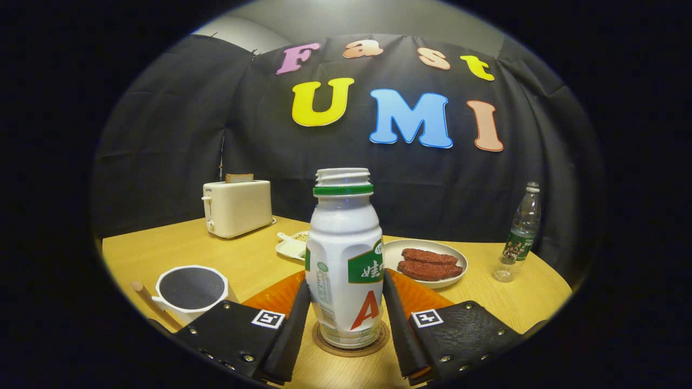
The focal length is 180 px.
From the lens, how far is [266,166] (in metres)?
0.849

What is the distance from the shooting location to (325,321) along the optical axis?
0.107 m

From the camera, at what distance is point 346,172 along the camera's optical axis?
0.107m

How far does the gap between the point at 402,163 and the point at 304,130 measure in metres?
0.485

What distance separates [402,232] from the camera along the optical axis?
703 mm

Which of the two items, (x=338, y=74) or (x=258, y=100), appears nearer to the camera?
(x=338, y=74)

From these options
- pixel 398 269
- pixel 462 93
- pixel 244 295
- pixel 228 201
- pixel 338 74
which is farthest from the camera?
pixel 338 74

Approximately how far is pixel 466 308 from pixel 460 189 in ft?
2.243

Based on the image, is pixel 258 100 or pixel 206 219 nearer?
pixel 206 219

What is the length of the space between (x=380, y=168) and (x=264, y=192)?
1.472 ft

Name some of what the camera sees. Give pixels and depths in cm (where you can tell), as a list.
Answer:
- coaster (350, 348)
- upright bottle (344, 259): 9.7 cm

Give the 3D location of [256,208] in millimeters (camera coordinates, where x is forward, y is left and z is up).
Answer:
(503, 298, -25)

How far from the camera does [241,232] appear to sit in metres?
0.434

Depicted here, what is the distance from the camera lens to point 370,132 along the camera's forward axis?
68.2 cm

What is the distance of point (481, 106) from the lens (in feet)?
1.722

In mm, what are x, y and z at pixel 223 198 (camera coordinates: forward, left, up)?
(380, 339, 10)

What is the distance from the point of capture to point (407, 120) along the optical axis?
63.1 centimetres

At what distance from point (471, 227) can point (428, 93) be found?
69.8 centimetres
